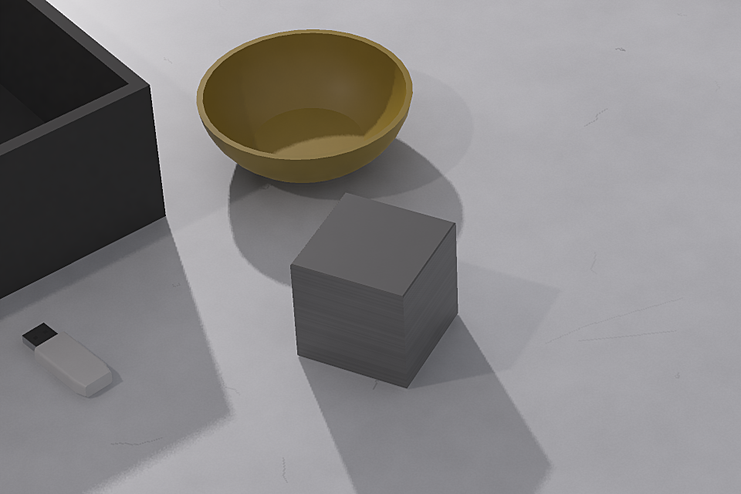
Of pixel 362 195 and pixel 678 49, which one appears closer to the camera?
pixel 362 195

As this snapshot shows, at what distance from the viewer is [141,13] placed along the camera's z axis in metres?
1.277

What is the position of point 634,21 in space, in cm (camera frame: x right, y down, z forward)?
(13.2, -11.3, 125.4)

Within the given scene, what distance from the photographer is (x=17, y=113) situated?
1.212m

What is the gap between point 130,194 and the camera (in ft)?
3.710

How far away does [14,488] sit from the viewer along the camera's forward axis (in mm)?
1023

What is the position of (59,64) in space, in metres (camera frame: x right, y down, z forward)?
(-0.144, -0.084, 1.159)

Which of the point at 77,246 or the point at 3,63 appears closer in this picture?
the point at 77,246

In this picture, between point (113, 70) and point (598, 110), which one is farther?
point (598, 110)

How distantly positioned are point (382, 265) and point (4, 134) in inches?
9.77

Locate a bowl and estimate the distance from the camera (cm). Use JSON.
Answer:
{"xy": [305, 103], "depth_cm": 120.5}

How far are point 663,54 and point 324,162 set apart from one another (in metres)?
0.202

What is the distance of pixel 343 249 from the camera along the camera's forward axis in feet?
3.440

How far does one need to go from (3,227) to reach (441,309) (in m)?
0.195

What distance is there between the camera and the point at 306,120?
1.197 metres

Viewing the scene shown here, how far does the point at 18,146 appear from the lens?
1.074 m

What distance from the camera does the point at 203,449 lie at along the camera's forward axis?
3.398 ft

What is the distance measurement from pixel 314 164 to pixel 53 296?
131 millimetres
